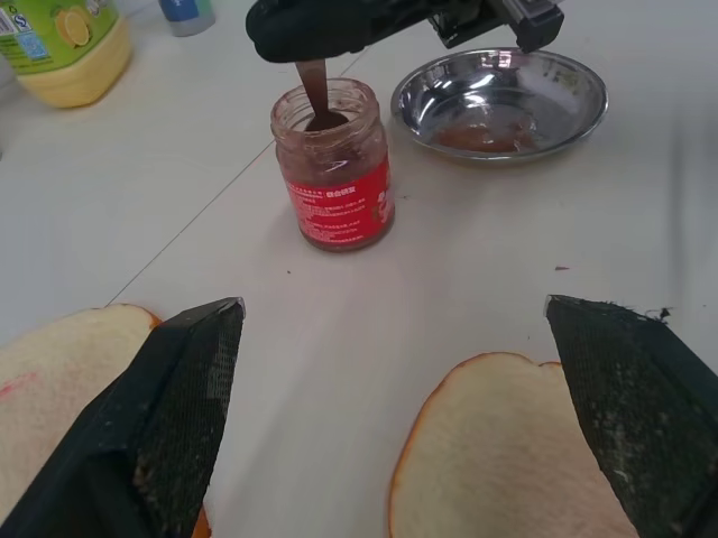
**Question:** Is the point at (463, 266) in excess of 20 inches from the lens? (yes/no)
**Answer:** No

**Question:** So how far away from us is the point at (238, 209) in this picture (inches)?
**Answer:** Approximately 11.6 inches

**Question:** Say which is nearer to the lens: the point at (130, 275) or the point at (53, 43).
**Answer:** The point at (130, 275)

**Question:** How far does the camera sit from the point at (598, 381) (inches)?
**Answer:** Approximately 3.2 inches

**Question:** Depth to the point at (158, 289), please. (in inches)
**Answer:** Approximately 10.1 inches

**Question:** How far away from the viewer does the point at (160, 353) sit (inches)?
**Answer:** Approximately 2.8 inches

